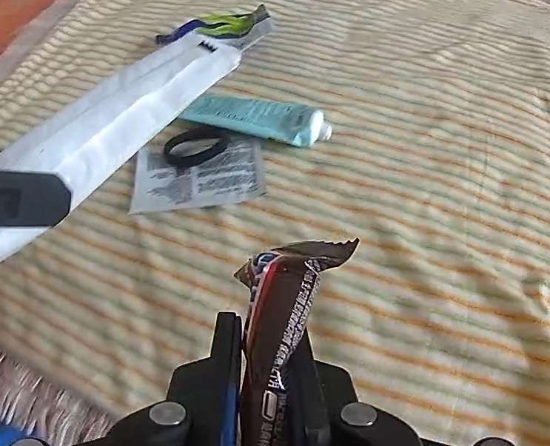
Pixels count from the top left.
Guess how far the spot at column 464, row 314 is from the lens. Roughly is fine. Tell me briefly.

21 cm from the camera.

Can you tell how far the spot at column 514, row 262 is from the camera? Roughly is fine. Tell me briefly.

22 cm.

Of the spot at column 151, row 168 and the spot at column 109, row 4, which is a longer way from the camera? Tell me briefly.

The spot at column 109, row 4 is the more distant one.

